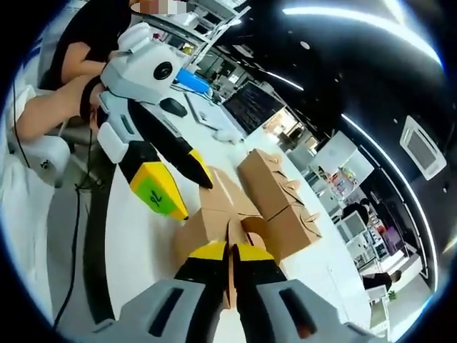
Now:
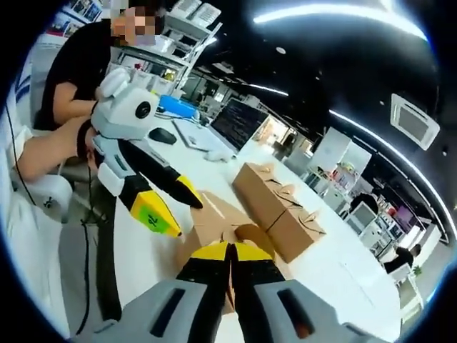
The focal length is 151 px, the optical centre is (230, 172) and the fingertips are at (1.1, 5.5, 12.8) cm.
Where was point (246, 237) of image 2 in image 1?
[252, 229]
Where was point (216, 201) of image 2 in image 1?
[228, 184]
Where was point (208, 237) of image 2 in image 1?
[214, 224]
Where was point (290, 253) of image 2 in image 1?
[287, 250]
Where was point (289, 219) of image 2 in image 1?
[291, 215]
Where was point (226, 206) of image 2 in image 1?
[236, 192]
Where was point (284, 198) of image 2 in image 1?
[289, 193]
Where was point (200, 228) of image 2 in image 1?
[207, 212]
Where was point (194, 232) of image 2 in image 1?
[200, 216]
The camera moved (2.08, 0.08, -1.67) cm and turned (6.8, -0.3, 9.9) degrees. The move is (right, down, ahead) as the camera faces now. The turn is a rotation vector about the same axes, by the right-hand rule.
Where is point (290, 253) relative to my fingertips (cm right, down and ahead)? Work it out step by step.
Match in image 1: (287, 250)
Lens distortion: noticeable, but triangulation still works here
With the camera's turn undone = (287, 250) rotated by (-6.8, 0.3, -9.9) degrees = (307, 262)
Disparity in x = 307 - 290 = 17 px
Pixels from centre = 307 - 230 = 77 px
Depth = (focal length * move right - pixels from centre * move ahead) / disparity = (151 * 2.08 - 77 * (-1.67)) / 17 = (314.08 - (-128.59)) / 17 = 442.67 / 17 = 26.0 cm
Right of the camera ≈ 12.4 cm
Down from the camera ≈ 16.7 cm
Offset = (right, down, depth) - fingertips = (12.4, 16.7, 26.0) - (1.1, 5.5, 12.8) = (11.3, 11.2, 13.2) cm
Would closing now pinch that exact spot? no
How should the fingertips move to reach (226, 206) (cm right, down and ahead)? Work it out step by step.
Match in image 1: (236, 192)
Lens distortion: small
With the camera's turn undone = (236, 192) rotated by (-6.8, 0.3, -9.9) degrees = (242, 209)
Disparity in x = 242 - 226 = 16 px
Pixels from centre = 242 - 230 = 12 px
Depth = (focal length * move right - pixels from centre * move ahead) / disparity = (151 * 2.08 - 12 * (-1.67)) / 16 = (314.08 - (-20.04)) / 16 = 334.12 / 16 = 20.9 cm
Right of the camera ≈ -0.7 cm
Down from the camera ≈ 4.9 cm
Offset = (right, down, depth) - fingertips = (-0.7, 4.9, 20.9) - (1.1, 5.5, 12.8) = (-1.8, -0.6, 8.1) cm
Would closing now pinch that exact spot? no
